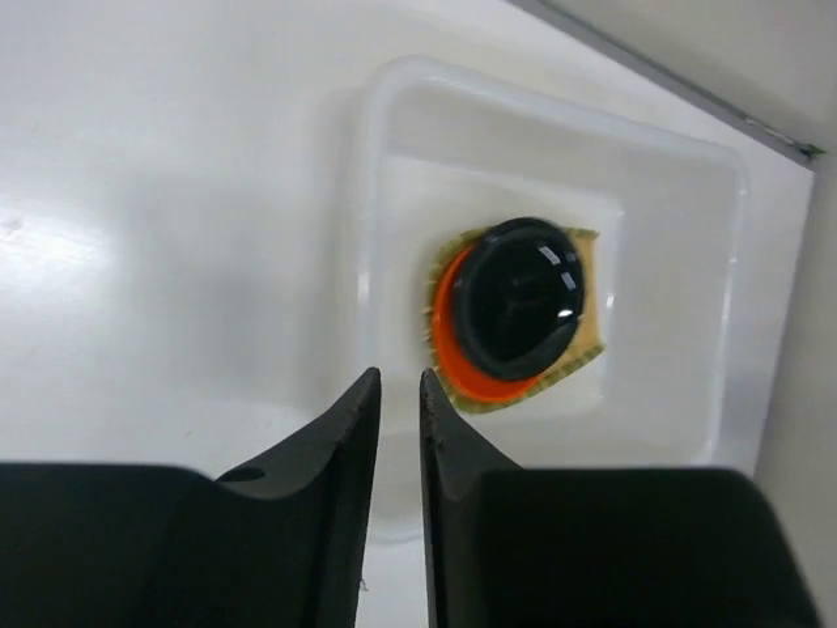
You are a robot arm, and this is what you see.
Q1. Would moving the gripper left take it toward the black plate near (518,287)?
Options: No | Yes
A1. No

Q2. How do I get the black plate near (518,287) to the location of the orange plate near (468,380)? Answer in camera directions: left/right, up/down, forward/back.
Options: right by 5 cm, down by 8 cm, back by 2 cm | left by 5 cm, up by 8 cm, back by 2 cm | left by 5 cm, down by 8 cm, back by 2 cm | right by 5 cm, up by 8 cm, back by 2 cm
A2. left by 5 cm, down by 8 cm, back by 2 cm

